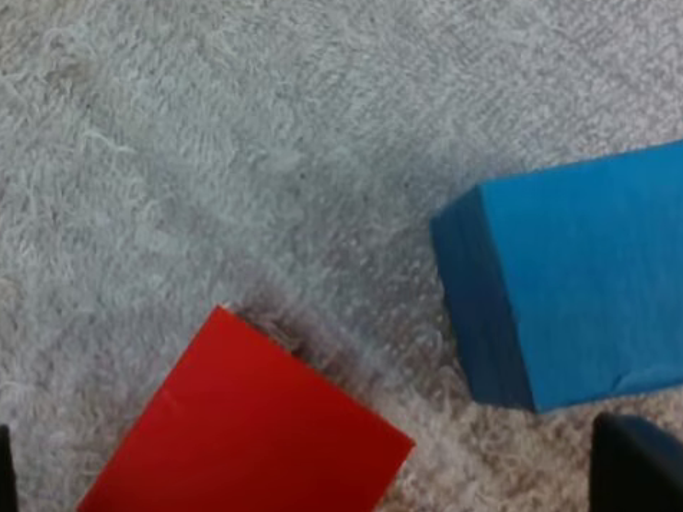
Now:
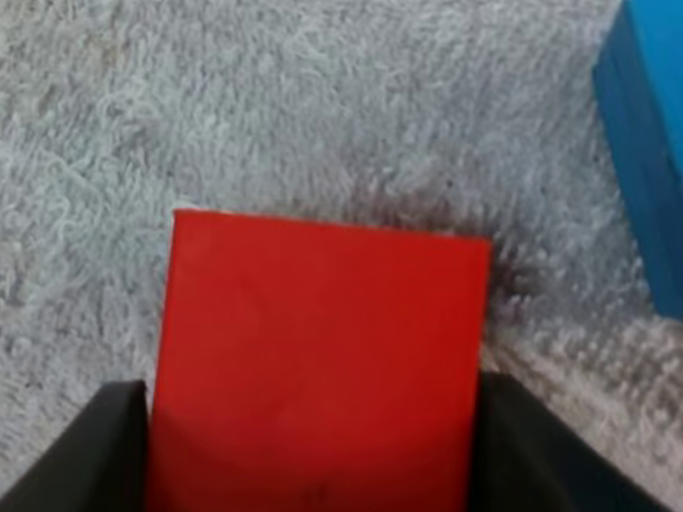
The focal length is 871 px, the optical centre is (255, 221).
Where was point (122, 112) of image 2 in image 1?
[63, 46]
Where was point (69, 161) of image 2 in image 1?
[4, 72]
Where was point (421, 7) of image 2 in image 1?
[313, 39]
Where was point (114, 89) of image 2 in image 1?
[60, 25]
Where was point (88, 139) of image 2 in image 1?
[26, 59]
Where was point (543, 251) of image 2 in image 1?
[355, 237]
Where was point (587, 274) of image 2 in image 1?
[380, 260]
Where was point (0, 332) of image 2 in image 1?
out of view
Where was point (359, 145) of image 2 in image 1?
[244, 126]
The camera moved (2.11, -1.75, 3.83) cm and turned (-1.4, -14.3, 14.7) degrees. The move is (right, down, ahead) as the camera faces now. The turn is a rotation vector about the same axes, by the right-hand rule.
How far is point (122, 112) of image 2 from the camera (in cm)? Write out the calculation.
In image 1: (63, 46)
Lens distortion: small
With the camera's turn undone = (63, 46) rotated by (1.4, 14.3, -14.7) degrees = (241, 55)
Shift in x = 241 - 122 = 119 px
Pixels from centre = 241 - 255 = -14 px
Depth = (focal length × move right - pixels from centre × move ahead) / shift = (871 × 2.11 - (-14) × 3.83) / 119 = (1837.81 - (-53.62)) / 119 = 1891.43 / 119 = 15.9 cm
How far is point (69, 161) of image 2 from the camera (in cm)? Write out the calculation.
In image 1: (4, 72)
Lens distortion: small
With the camera's turn undone = (4, 72) rotated by (1.4, 14.3, -14.7) degrees = (195, 96)
Shift in x = 195 - 69 = 126 px
Pixels from centre = 195 - 255 = -60 px
Depth = (focal length × move right - pixels from centre × move ahead) / shift = (871 × 2.11 - (-60) × 3.83) / 126 = (1837.81 - (-229.8)) / 126 = 2067.61 / 126 = 16.4 cm
